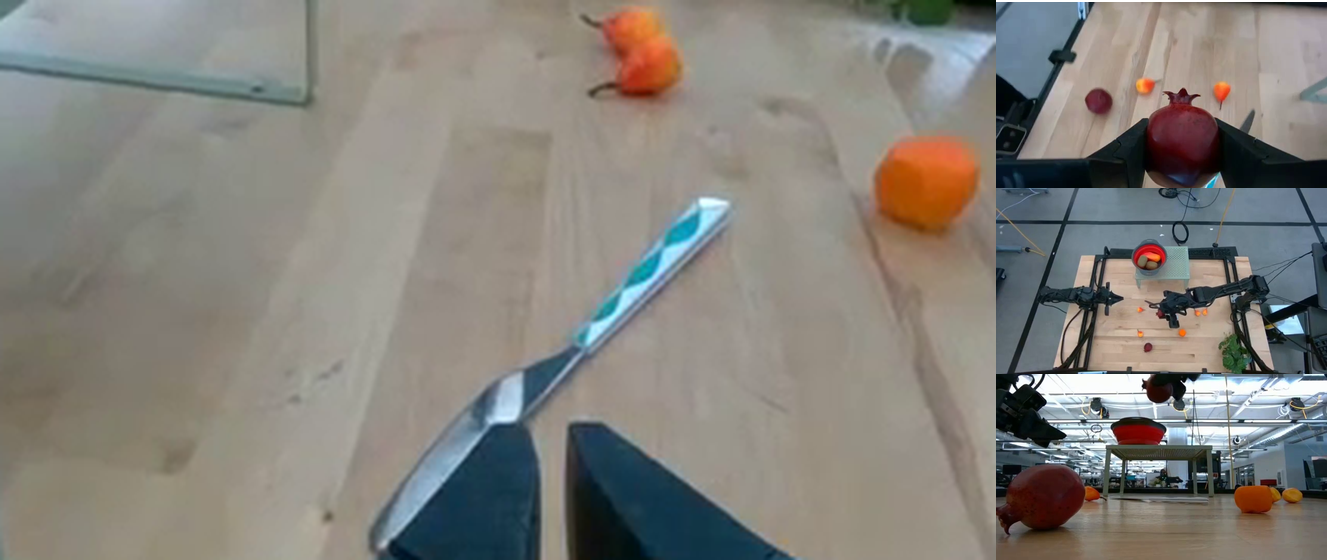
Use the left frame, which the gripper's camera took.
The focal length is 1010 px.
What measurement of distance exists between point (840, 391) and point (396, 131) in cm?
23.3

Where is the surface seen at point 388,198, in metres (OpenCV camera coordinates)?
(-0.047, -0.034, 0.424)

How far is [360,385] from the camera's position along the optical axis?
32.6 centimetres

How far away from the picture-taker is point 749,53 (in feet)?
1.945

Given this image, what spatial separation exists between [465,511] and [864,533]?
24.6 cm

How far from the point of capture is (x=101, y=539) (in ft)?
0.869

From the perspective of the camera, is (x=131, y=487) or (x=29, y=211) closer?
(x=131, y=487)

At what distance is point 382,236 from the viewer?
1.309 feet

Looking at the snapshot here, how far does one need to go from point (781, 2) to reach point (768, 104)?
0.560ft

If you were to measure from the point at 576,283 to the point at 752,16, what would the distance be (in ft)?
1.112

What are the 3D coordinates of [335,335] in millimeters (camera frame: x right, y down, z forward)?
(-57, 19, 346)

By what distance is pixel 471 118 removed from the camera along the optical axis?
1.613 feet

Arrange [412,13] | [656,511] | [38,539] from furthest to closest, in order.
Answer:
[412,13] > [38,539] > [656,511]

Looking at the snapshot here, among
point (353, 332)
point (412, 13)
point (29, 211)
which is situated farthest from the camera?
point (412, 13)

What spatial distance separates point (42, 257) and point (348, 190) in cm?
12.6

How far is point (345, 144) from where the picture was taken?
18.07 inches

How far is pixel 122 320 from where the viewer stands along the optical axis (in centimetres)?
34.1

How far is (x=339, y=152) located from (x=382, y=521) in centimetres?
21.6

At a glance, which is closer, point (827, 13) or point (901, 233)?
point (901, 233)

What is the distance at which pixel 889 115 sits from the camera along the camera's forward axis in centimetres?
54.1

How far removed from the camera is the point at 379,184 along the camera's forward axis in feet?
1.420

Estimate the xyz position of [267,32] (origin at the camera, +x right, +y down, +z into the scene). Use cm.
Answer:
(-13.0, -13.9, 55.5)

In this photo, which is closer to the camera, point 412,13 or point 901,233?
point 901,233
